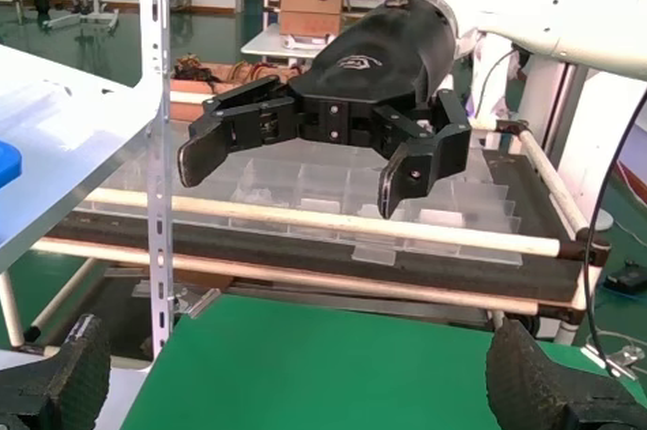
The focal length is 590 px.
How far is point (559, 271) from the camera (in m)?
0.950
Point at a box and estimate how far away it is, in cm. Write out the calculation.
Location: (309, 4)
Endpoints: (281, 12), (341, 12)
Size in pixels = 341 - 281 = 60 px
Real size ~ 32.5 cm
Distance from the camera = focal length * real size / size in pixels = 590 * 32.5 / 60 = 319.6 cm
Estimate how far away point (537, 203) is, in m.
1.088
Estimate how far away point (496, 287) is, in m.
0.968
